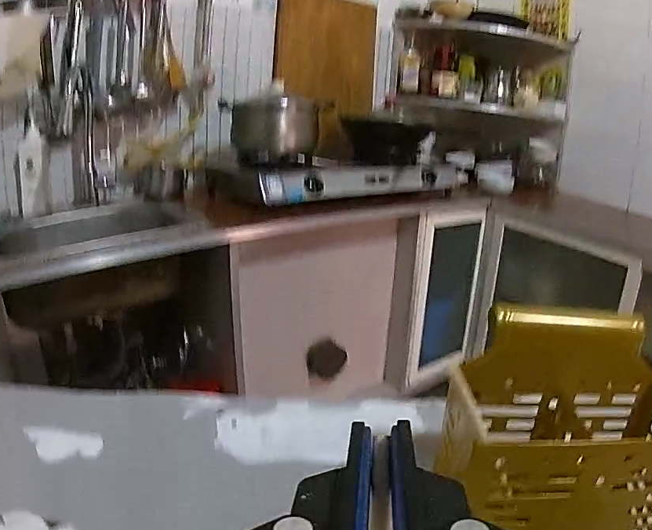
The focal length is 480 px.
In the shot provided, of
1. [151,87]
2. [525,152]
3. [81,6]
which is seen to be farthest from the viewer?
[525,152]

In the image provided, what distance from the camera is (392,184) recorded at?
4.449 ft

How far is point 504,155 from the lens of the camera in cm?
198.9

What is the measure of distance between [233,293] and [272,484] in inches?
30.63

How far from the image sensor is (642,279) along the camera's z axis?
1149 mm

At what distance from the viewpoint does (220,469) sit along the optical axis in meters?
0.347

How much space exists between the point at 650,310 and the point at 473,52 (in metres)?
1.289

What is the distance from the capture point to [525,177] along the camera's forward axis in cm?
187.5

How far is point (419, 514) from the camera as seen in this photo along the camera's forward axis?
0.253 ft

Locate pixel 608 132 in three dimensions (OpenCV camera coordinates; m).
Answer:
(1.106, -0.564, 1.659)

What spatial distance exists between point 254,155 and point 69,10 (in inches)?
27.75

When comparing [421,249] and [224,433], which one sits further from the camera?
[421,249]

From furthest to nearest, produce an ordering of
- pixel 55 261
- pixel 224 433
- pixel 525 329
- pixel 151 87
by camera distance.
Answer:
pixel 151 87, pixel 55 261, pixel 224 433, pixel 525 329

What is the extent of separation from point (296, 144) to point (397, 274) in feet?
1.620

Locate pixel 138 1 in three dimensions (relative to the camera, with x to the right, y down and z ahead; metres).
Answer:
(-0.561, -0.777, 1.194)

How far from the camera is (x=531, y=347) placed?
0.268m

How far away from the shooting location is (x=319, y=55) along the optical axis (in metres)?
1.645

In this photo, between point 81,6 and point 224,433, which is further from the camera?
point 81,6

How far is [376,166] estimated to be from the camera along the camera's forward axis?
1.337 metres

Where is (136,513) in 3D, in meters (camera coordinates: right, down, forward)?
(-0.141, 0.173, 0.297)

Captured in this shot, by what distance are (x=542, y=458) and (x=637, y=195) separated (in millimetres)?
1817

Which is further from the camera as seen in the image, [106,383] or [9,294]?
[106,383]

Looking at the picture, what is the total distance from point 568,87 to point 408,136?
2.875ft
